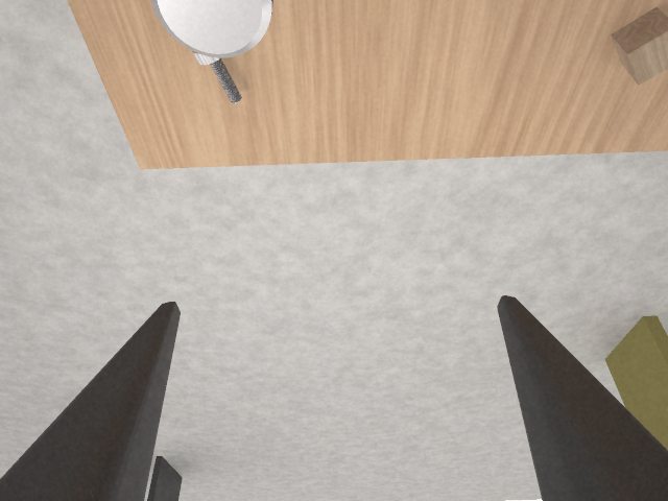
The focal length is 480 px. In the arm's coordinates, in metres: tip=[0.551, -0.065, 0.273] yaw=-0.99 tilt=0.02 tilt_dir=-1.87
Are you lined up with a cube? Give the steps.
Cube: pixel (644, 45)
Spot straight below the gripper: above the image
Gap right in the image ≈ 0.222 m
Gap up in the image ≈ -0.066 m
Image right, in the arm's axes = (cos(yaw), sin(yaw)) = (cos(-0.99), sin(-0.99)) = (0.549, -0.836)
Image up, in the arm's axes = (-sin(yaw), cos(yaw)) = (0.836, 0.549)
Move = gap right · image right + gap up · image up = 0.222 · (0.549, -0.836) + (-0.066) · (0.836, 0.549) = (0.067, -0.222) m
Goal = tip + move = (0.551, -0.065) + (0.067, -0.222) = (0.618, -0.287) m
Length of the move = √(0.067² + (-0.222)²) = 0.232 m
Lined up (within 0.02 m)? 0.232 ≥ 0.02, so no
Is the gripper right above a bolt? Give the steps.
Bolt: pixel (221, 75)
Spot straight below the gripper: above the image
Gap right in the image ≈ -0.080 m
Gap up in the image ≈ -0.090 m
Image right, in the arm's axes = (cos(yaw), sin(yaw)) = (cos(-0.99), sin(-0.99)) = (0.549, -0.836)
Image up, in the arm's axes = (-sin(yaw), cos(yaw)) = (0.836, 0.549)
Move = gap right · image right + gap up · image up = -0.080 · (0.549, -0.836) + (-0.090) · (0.836, 0.549) = (-0.119, 0.017) m
Goal = tip + move = (0.551, -0.065) + (-0.119, 0.017) = (0.432, -0.048) m
Length of the move = √((-0.119)² + 0.017²) = 0.120 m
Lined up (within 0.02 m)? 0.120 ≥ 0.02, so no
